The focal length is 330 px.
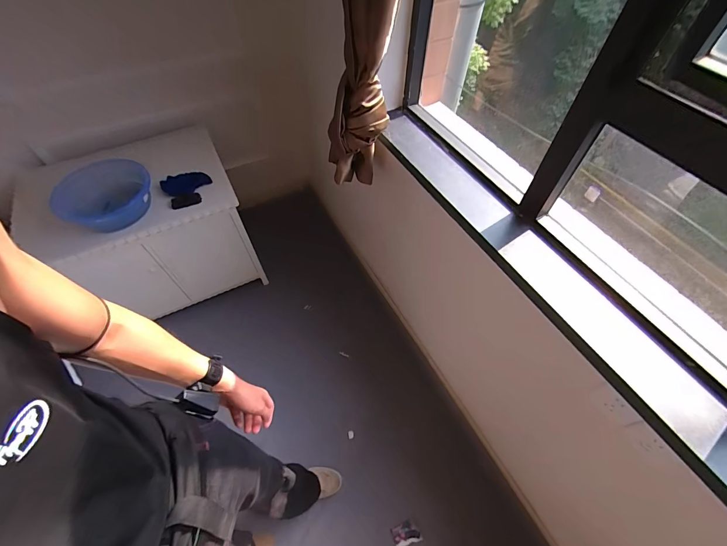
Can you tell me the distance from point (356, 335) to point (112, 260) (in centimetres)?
108.9

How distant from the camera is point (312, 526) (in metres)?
1.29

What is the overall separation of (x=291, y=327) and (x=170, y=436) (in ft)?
4.36

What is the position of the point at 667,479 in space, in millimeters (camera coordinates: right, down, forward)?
(803, 545, 884)

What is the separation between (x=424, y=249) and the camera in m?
1.41

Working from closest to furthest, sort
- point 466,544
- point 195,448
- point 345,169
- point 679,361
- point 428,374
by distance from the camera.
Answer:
point 195,448, point 679,361, point 345,169, point 466,544, point 428,374

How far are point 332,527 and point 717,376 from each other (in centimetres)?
128.6

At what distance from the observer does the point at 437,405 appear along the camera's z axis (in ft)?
4.94

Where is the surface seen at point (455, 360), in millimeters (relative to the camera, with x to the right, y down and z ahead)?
(421, 399, 1529)

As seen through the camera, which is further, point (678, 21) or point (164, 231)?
point (164, 231)

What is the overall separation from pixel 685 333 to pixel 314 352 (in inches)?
55.07

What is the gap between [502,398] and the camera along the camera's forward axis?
1.39 meters

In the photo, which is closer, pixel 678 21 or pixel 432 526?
pixel 678 21

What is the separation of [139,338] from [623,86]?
885 mm

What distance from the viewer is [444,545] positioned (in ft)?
4.05

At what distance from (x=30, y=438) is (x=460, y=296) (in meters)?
1.41

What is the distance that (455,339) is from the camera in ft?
5.05

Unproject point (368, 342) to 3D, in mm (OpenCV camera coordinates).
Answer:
(25, 349, 1685)

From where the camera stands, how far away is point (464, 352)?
1.51m

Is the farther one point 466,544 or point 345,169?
point 466,544

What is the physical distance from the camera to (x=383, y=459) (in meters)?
1.44

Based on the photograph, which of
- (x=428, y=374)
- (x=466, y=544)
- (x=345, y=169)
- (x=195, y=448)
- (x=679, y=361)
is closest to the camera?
(x=195, y=448)

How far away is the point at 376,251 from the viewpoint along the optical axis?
62.32 inches
